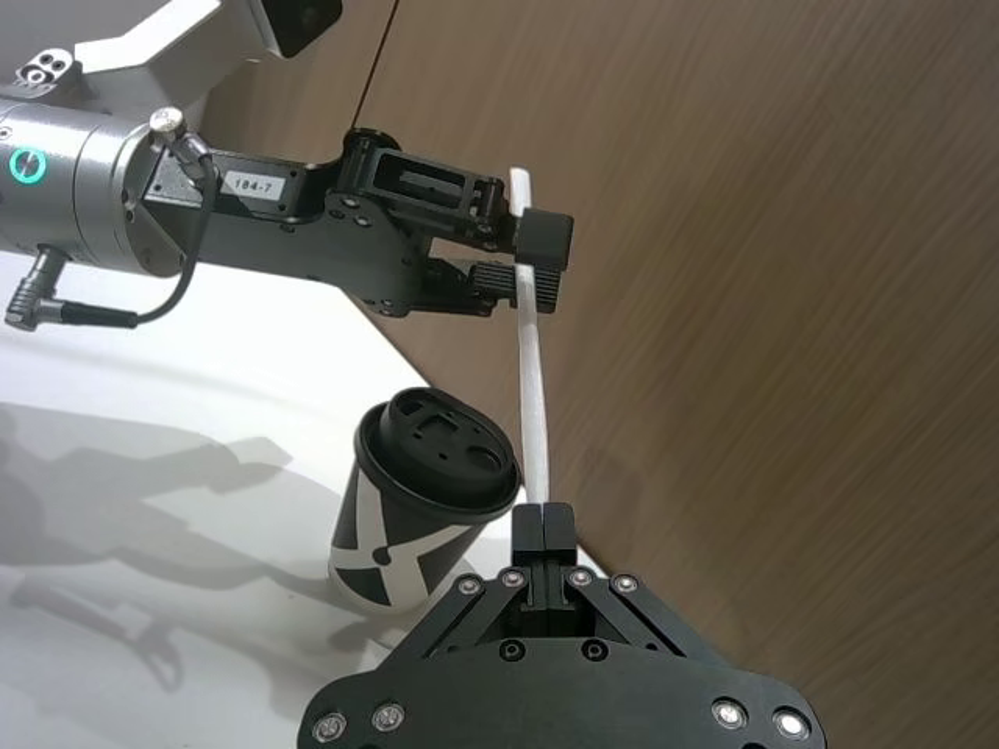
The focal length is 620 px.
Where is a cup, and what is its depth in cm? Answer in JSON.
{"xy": [434, 475], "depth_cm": 28.8}
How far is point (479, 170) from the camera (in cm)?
53.5
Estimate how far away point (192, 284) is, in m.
0.545
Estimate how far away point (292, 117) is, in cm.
73.1
